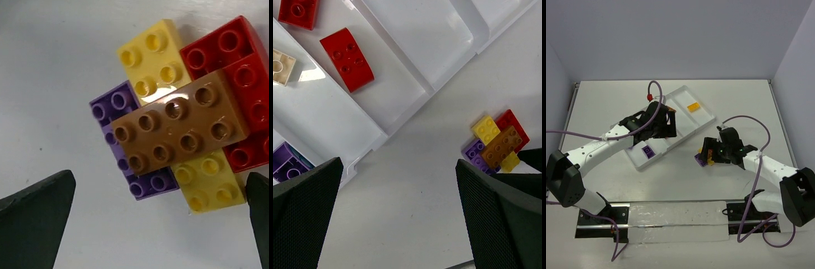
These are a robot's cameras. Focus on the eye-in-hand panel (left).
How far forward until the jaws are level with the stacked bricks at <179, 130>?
Approx. 9 mm.
